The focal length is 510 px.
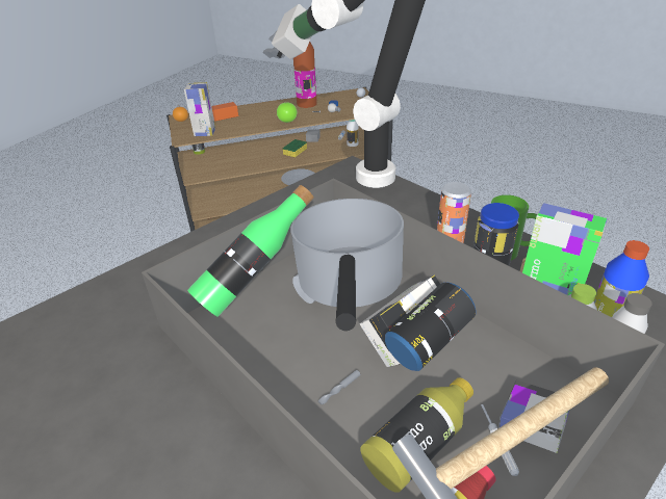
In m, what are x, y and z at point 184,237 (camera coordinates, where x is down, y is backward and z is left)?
(-0.025, -1.048, 0.307)

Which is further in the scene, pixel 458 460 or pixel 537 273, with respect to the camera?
pixel 537 273

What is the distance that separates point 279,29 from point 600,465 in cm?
101.9

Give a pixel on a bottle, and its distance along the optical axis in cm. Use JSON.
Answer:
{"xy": [424, 425], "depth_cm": 60.3}

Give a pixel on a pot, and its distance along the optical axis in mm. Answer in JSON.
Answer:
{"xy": [349, 235], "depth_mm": 866}

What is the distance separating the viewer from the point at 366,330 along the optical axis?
751 millimetres

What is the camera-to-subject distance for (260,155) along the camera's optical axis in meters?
2.19

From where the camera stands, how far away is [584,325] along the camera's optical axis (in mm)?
692

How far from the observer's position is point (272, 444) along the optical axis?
2.135 feet

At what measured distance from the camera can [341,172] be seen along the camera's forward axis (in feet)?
4.09

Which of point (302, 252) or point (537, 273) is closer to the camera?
point (302, 252)

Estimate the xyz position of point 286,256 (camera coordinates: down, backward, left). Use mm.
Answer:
(13, -977, 89)

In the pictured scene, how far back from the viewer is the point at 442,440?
61.1 centimetres

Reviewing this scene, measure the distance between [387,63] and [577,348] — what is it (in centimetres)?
63.1

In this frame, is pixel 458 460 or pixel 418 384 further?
pixel 418 384

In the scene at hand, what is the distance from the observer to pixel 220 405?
2.348ft

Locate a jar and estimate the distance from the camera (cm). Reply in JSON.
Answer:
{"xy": [496, 231], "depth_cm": 81.4}

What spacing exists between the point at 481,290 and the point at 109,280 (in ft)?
2.20

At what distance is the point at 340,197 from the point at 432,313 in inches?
14.88

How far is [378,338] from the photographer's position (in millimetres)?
738
